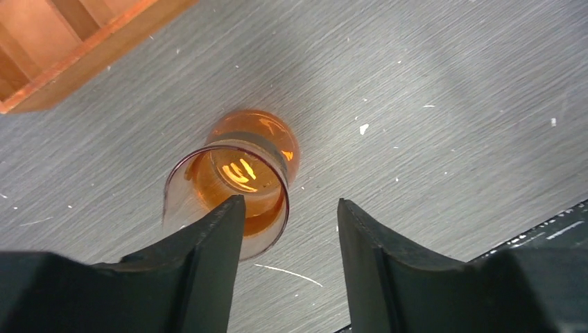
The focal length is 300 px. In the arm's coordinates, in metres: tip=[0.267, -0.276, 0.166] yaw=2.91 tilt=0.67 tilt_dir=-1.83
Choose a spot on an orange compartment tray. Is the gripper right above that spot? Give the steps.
Orange compartment tray: at (66, 37)
Spot straight below the gripper: (287, 158)
Error right in the image ~ -0.195 m
Error up in the image ~ 0.106 m
Image right, in the arm's axes = (cos(yaw), sin(yaw)) = (cos(2.91), sin(2.91)) = (-0.973, 0.230)
Image up, in the arm's axes = (-sin(yaw), cos(yaw)) = (-0.230, -0.973)
Move = error right * image right + error up * image up = -0.195 * (-0.973, 0.230) + 0.106 * (-0.230, -0.973) = (0.165, -0.148) m
Goal = tip + move = (0.267, -0.276) + (0.165, -0.148) = (0.432, -0.424) m
Distance to move = sqrt(0.165**2 + (-0.148)**2) = 0.222 m
Lined up (within 0.02 m)? 0.222 >= 0.02, so no
